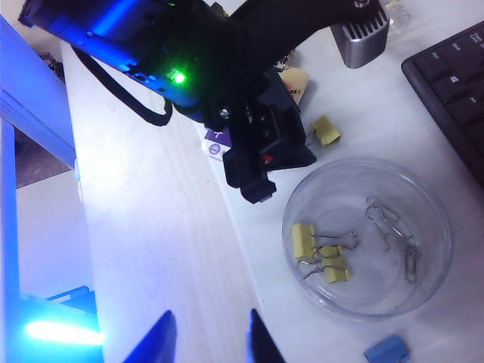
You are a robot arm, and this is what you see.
Is a left pan the correct fix for the yellow clip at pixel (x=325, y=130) being off-centre? -> No.
After a vertical cut through the gripper's center, which piece, right or left, should I keep to get rid of the yellow clip? -> Left.
